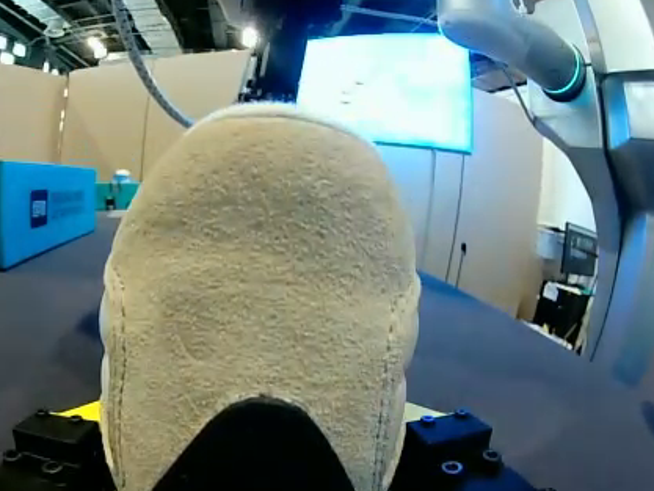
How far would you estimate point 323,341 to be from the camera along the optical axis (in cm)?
5.5

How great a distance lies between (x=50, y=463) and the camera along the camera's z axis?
41mm

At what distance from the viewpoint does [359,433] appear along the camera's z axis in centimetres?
5.5

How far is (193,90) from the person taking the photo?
2041 millimetres

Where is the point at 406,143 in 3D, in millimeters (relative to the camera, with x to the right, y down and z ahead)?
(423, -515, 1613)

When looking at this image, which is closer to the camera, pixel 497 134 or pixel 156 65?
pixel 156 65

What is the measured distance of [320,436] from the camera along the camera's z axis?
0.05 m

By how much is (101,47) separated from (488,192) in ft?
18.16

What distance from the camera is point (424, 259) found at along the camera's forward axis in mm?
2426

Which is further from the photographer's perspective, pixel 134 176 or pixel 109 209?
pixel 134 176

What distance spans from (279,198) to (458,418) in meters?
0.08

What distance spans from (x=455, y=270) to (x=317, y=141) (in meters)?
2.64

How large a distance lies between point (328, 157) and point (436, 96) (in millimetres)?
1743

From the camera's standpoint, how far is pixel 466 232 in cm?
245.1

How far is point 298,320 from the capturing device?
55 millimetres

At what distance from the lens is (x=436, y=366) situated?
0.23 m

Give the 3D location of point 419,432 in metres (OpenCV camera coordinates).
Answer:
(0.026, 0.046, 0.073)

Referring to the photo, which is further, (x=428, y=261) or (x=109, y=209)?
(x=428, y=261)

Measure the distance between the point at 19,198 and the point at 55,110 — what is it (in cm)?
264.0

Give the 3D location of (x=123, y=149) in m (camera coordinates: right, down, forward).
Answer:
(-1.487, -0.761, 2.082)

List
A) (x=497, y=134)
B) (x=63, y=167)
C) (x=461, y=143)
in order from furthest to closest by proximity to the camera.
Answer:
(x=497, y=134), (x=461, y=143), (x=63, y=167)

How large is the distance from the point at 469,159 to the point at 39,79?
136.01 inches

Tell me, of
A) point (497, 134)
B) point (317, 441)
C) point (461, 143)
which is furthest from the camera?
point (497, 134)
